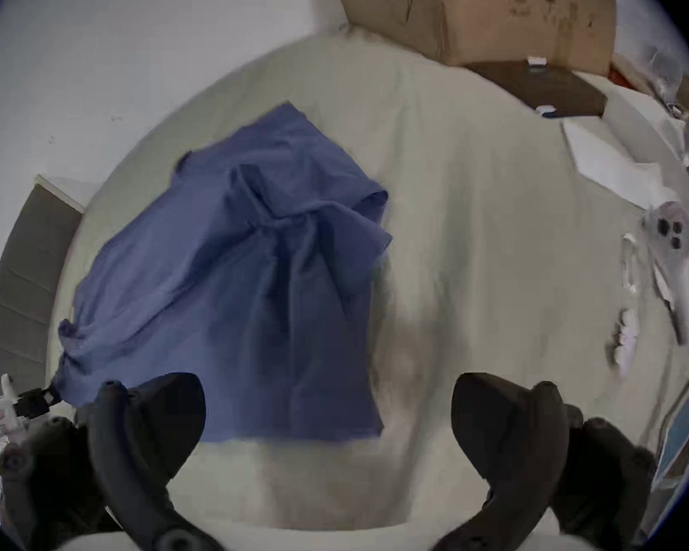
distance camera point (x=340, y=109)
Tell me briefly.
Its depth is about 239 mm.
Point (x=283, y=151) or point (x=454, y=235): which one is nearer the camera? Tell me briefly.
point (x=454, y=235)
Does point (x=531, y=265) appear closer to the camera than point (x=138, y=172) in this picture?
Yes.
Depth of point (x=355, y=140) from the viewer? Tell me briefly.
I'd estimate 209 mm.
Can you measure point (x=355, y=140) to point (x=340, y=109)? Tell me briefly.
Around 73 mm, point to point.
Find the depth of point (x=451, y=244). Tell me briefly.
Roughly 147 mm.
